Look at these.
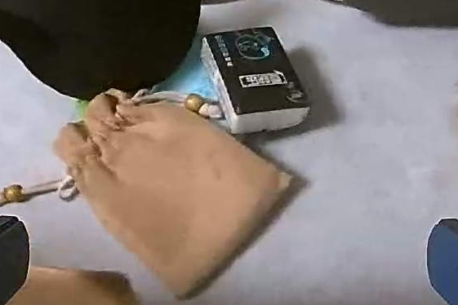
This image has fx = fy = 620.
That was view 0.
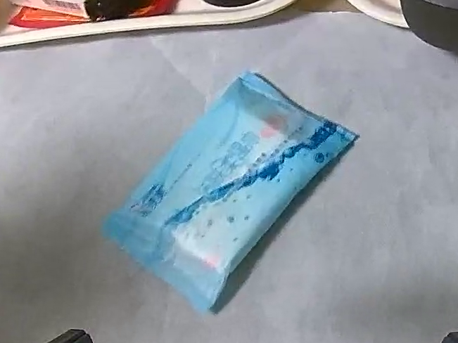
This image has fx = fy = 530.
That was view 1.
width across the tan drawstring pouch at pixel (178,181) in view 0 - 9.2cm
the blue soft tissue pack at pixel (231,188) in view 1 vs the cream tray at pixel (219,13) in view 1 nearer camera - The blue soft tissue pack
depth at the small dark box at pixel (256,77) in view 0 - 38.0cm
